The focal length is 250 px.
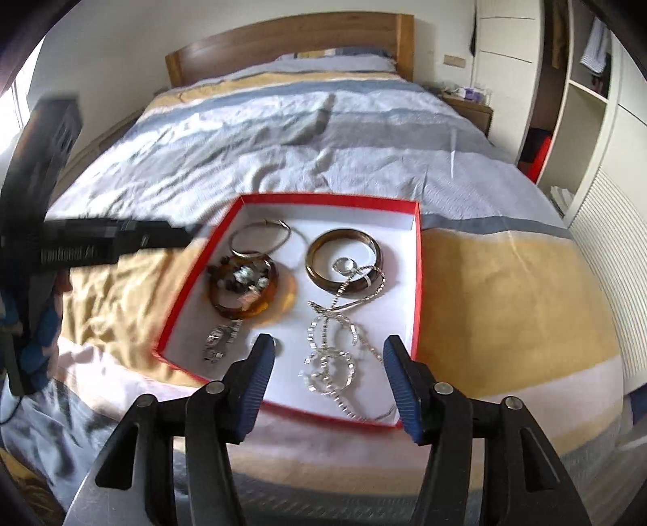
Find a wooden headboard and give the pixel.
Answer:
[291, 45]

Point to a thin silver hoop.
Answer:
[261,239]

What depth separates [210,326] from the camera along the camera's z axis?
0.214 meters

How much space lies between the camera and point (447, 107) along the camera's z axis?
587mm

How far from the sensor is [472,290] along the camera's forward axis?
0.665ft

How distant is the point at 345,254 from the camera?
0.248 metres

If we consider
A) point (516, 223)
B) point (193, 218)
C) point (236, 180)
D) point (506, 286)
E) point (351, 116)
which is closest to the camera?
point (506, 286)

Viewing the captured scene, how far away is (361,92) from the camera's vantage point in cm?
70.5

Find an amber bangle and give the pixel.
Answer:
[243, 293]

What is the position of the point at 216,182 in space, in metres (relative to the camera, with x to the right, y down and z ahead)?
(-0.184, -0.152, 0.357)

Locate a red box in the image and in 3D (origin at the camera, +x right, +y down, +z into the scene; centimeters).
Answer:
(417,283), at (7.0, 0.6, 19.1)

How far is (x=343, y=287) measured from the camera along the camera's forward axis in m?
0.214

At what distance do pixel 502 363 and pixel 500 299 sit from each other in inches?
2.46

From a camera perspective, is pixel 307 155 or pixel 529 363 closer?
pixel 529 363

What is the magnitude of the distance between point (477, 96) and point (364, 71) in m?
0.788

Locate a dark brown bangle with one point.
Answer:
(344, 259)

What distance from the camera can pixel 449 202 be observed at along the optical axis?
275 millimetres

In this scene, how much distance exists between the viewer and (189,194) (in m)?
0.349

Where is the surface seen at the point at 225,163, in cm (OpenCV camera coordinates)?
(-18.6, -20.4, 39.2)

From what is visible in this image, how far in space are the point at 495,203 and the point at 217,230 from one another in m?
0.347

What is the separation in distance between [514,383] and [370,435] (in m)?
0.126

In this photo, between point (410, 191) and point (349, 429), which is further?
point (410, 191)
